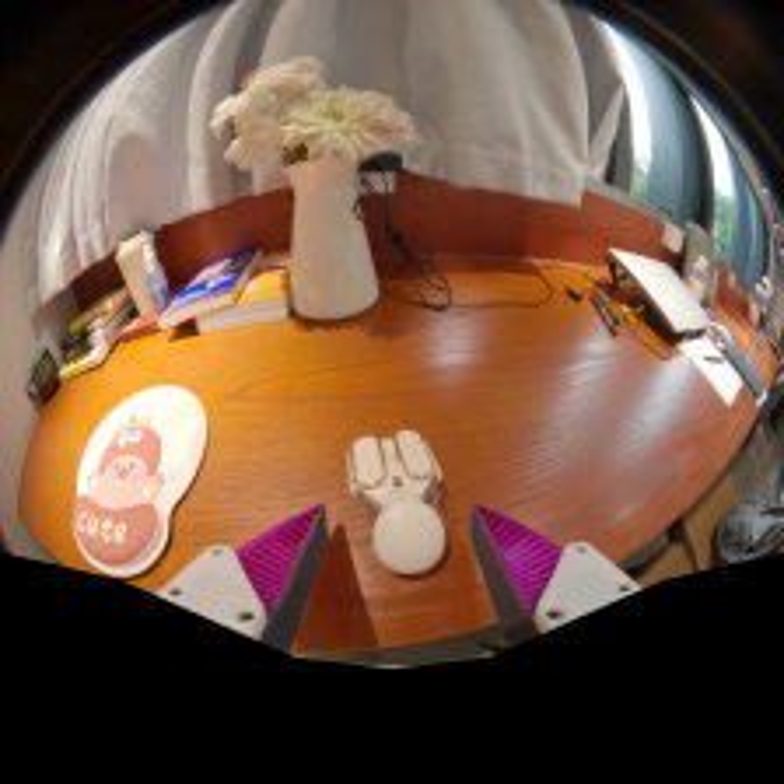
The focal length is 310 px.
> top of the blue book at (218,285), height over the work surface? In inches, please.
Measured up from the work surface, the highest point of the blue book at (218,285) is at 2.5 inches.
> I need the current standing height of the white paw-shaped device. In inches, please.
The white paw-shaped device stands 1.6 inches high.
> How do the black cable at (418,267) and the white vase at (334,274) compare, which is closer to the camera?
Of the black cable at (418,267) and the white vase at (334,274), nearest the camera position is the white vase.
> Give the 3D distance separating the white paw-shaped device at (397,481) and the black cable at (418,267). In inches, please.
The distance separating the white paw-shaped device at (397,481) and the black cable at (418,267) is roughly 17.3 inches.
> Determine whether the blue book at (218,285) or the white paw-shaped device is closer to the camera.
Of the blue book at (218,285) and the white paw-shaped device, nearest the camera position is the white paw-shaped device.
